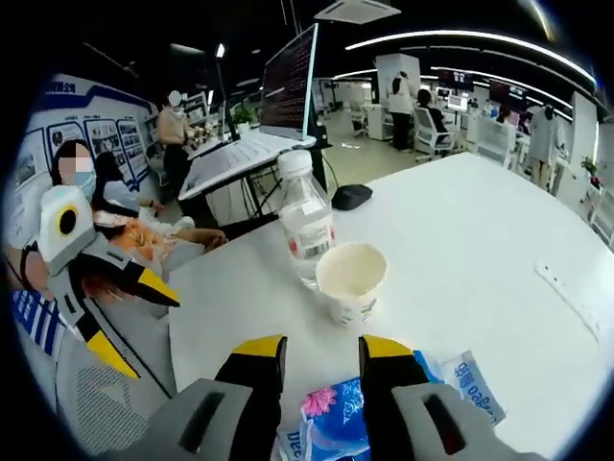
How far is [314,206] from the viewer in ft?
0.653

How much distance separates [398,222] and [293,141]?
24.8cm

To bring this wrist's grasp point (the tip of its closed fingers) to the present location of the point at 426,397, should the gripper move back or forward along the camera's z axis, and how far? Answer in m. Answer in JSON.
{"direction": "back", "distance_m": 0.083}

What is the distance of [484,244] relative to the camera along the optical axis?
28.1 cm

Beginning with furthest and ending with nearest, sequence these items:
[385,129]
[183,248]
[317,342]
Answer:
[385,129] > [183,248] > [317,342]

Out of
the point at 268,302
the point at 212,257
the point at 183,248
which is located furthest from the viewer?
the point at 183,248

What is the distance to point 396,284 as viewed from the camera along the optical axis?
25.9cm

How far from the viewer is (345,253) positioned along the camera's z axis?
0.707 feet

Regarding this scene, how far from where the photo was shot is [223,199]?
1.490 metres

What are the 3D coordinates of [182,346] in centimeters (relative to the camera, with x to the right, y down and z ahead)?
(-19.3, 15.1, 21.5)

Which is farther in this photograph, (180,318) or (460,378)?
(180,318)

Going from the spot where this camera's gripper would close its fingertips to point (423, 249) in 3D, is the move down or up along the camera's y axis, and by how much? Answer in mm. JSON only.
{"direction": "up", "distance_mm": 42}

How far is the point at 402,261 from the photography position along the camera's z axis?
28.9 centimetres

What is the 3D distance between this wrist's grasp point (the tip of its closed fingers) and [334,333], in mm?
107

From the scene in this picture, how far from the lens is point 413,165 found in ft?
8.206

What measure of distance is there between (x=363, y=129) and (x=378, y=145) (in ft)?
2.063

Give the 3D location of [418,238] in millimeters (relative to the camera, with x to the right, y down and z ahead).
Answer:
(175, -4, 321)

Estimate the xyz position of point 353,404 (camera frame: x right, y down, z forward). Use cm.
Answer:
(3.2, 14.7, 13.6)

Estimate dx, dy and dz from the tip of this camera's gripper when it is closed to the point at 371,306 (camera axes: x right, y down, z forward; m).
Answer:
(0.045, 0.013, 0.069)

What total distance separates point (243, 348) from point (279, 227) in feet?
1.076

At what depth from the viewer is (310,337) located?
0.220 m

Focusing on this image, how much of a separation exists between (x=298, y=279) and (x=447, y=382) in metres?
0.239

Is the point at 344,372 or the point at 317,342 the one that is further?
the point at 317,342

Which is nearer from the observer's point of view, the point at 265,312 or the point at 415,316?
the point at 415,316

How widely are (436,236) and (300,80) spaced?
0.376 m

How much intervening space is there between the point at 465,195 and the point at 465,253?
0.765 ft

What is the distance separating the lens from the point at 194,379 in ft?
0.581
